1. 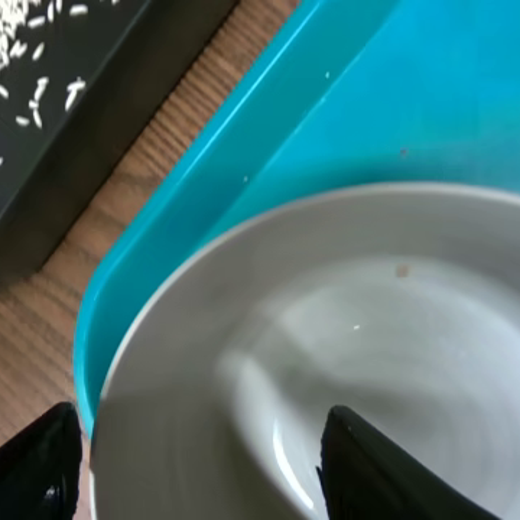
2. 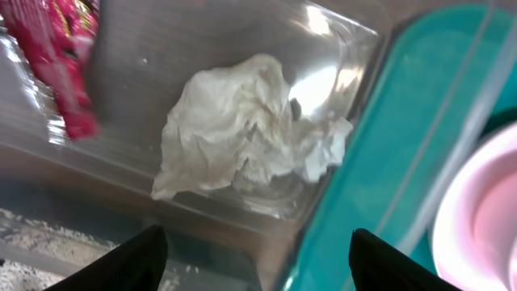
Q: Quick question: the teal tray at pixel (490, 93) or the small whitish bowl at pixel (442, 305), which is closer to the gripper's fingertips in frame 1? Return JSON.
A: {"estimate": "small whitish bowl"}
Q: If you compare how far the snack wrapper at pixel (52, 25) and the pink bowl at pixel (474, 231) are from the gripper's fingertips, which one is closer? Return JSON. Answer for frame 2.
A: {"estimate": "snack wrapper"}
